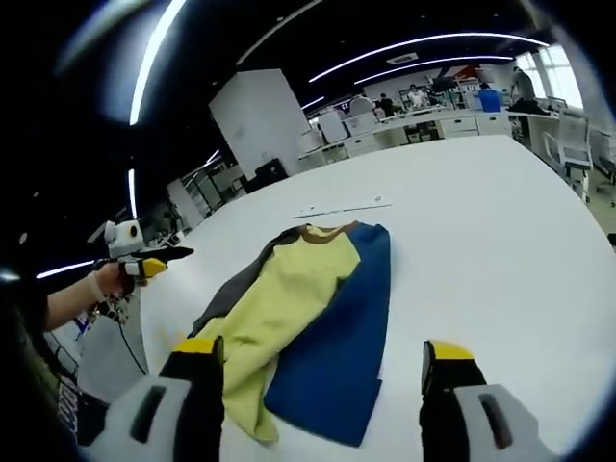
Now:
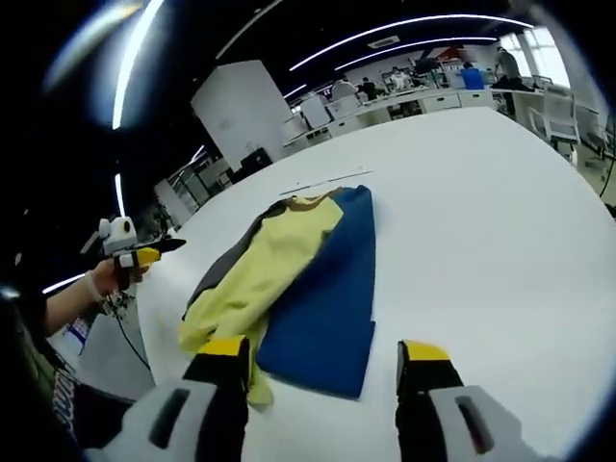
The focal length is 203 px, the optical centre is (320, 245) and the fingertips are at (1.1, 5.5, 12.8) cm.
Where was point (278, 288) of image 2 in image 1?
[289, 331]
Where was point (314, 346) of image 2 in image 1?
[322, 397]
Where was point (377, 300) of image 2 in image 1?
[386, 356]
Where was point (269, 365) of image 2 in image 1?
[277, 407]
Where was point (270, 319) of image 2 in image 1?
[279, 361]
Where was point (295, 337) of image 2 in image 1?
[304, 385]
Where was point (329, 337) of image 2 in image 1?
[337, 390]
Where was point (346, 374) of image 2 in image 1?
[350, 424]
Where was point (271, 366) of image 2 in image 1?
[279, 409]
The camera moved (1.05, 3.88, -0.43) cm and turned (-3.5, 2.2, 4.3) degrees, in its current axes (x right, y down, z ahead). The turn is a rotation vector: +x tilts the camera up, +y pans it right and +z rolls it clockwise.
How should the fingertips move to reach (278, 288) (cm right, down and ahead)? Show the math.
In image 1: (289, 331)
Lens distortion: too large to triangulate
Depth by eye ≈ 20.5 cm
Right of the camera ≈ -4.3 cm
Down from the camera ≈ 4.5 cm
From the fingertips = (right, down, depth) − fingertips = (-4.3, 4.5, 20.5) − (1.1, 5.5, 12.8) = (-5.4, -1.0, 7.7) cm
Between the fingers? no
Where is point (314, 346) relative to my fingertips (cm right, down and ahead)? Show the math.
In image 1: (322, 397)
Lens distortion: too large to triangulate
Depth by eye ≈ 15.2 cm
Right of the camera ≈ -0.5 cm
Down from the camera ≈ 8.3 cm
From the fingertips = (right, down, depth) − fingertips = (-0.5, 8.3, 15.2) − (1.1, 5.5, 12.8) = (-1.6, 2.8, 2.4) cm
Between the fingers? no
